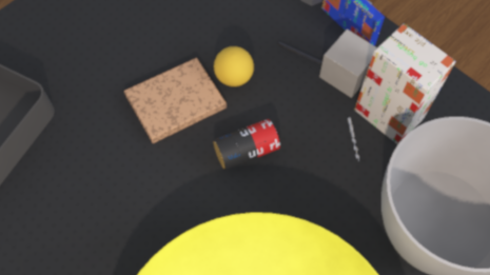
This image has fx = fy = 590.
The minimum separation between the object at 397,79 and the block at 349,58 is 1.2 centimeters.
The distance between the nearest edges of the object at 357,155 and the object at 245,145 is 8.1 centimeters.
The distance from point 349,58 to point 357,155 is 10.4 centimeters.
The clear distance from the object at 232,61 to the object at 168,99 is 0.8 centimeters.
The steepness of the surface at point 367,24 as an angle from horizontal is 90 degrees.
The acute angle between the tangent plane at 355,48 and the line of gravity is 90 degrees.
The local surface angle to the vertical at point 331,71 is 0 degrees.
